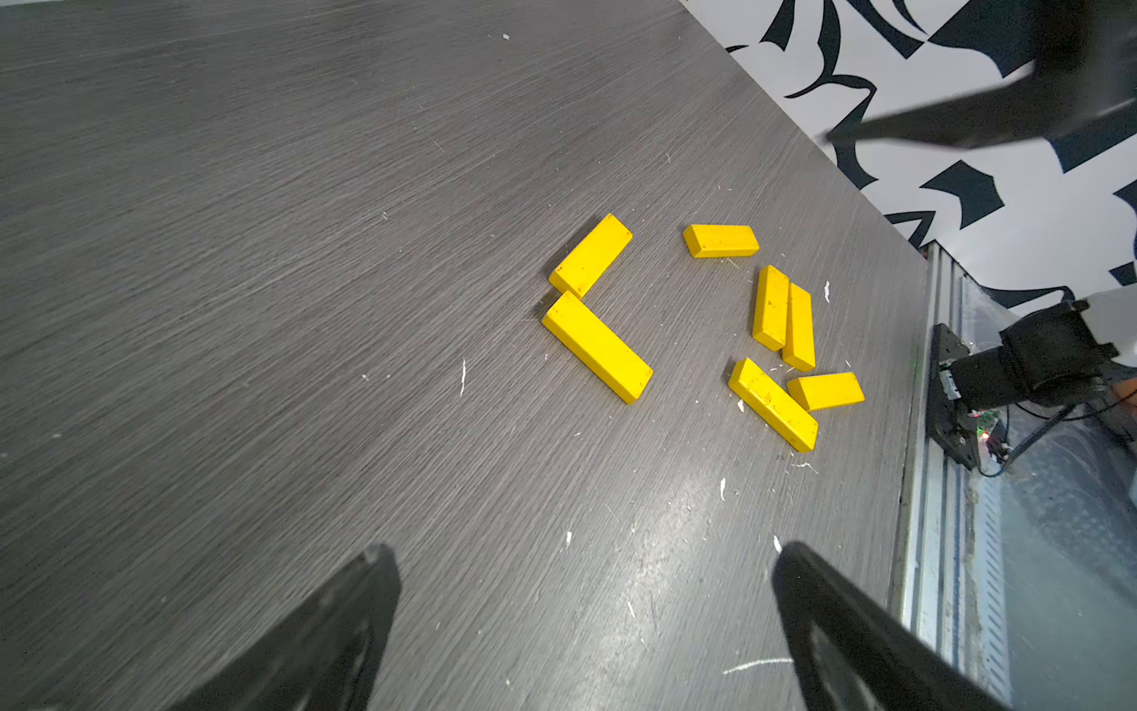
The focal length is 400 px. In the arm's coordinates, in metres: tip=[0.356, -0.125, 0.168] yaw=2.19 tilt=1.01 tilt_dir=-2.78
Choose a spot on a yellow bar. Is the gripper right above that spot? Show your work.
Yellow bar: pixel (771, 304)
Going straight down, the gripper lands at: (474, 569)
Offset right in the picture ≈ 0.268 m
Offset up in the picture ≈ 0.221 m
Picture right, in the arm's axes = (cos(yaw), sin(yaw)) = (cos(2.19), sin(2.19)) = (-0.580, 0.814)
Picture up, in the arm's axes = (-sin(yaw), cos(yaw)) = (-0.814, -0.580)
Move = offset right * picture right + offset up * picture up = 0.268 * (-0.580, 0.814) + 0.221 * (-0.814, -0.580) = (-0.335, 0.090) m
Goal = tip + move = (0.356, -0.125) + (-0.335, 0.090) = (0.021, -0.035) m
Length of the move = sqrt((-0.335)^2 + 0.090^2) = 0.347 m
Lined up (within 0.02 m)? 0.347 >= 0.02, so no
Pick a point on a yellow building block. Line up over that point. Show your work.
Yellow building block: pixel (752, 383)
Going straight down, the gripper lands at: (474, 569)
Offset right in the picture ≈ 0.221 m
Offset up in the picture ≈ 0.134 m
Picture right, in the arm's axes = (cos(yaw), sin(yaw)) = (cos(2.19), sin(2.19)) = (-0.580, 0.814)
Picture up, in the arm's axes = (-sin(yaw), cos(yaw)) = (-0.814, -0.580)
Move = offset right * picture right + offset up * picture up = 0.221 * (-0.580, 0.814) + 0.134 * (-0.814, -0.580) = (-0.237, 0.102) m
Goal = tip + move = (0.356, -0.125) + (-0.237, 0.102) = (0.119, -0.023) m
Length of the move = sqrt((-0.237)^2 + 0.102^2) = 0.258 m
Lined up already (within 0.02 m)? 0.258 >= 0.02, so no
